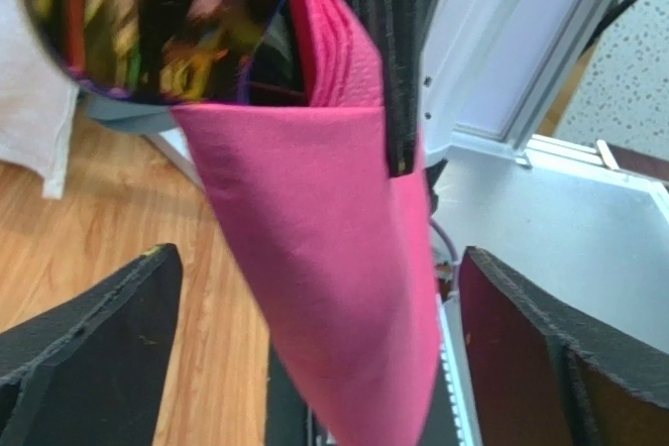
How far are the tips of the gripper jaws from the magenta-pink paper napkin @ (324, 221) (inches)? Leave out the unit.
1.4
